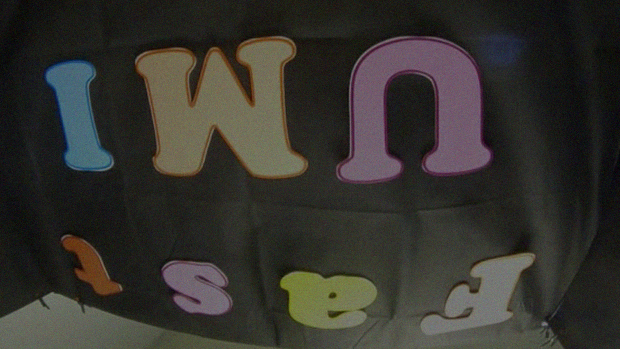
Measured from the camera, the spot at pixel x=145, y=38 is 60.8 centimeters away.
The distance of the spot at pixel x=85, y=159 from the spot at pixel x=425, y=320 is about 90.5 centimeters.
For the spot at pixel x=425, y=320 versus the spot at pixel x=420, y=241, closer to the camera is the spot at pixel x=420, y=241.
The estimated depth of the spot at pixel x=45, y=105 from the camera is 68.0 centimeters.
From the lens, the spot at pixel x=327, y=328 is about 89.0 centimeters away.
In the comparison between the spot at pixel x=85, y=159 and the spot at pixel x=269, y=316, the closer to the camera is the spot at pixel x=85, y=159.
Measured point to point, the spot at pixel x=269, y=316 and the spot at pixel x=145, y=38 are 79.2 centimeters apart.
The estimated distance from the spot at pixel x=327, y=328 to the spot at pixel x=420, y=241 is 40.2 centimeters.
